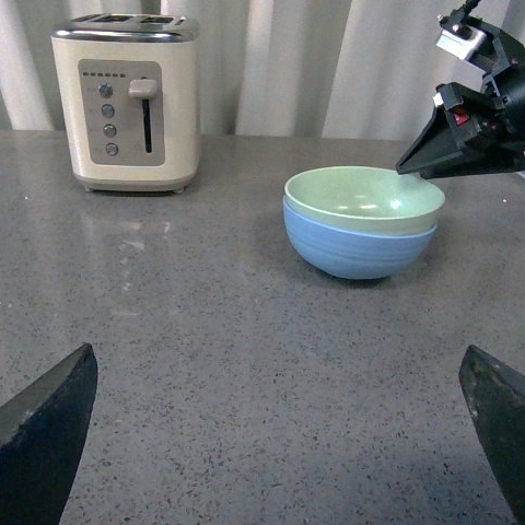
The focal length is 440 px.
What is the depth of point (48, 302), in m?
0.350
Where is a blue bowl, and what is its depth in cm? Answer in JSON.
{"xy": [347, 254], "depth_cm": 33.8}
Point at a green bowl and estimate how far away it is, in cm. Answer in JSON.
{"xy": [347, 197], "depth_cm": 44.0}
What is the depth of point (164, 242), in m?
0.439
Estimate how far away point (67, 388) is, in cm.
8.4
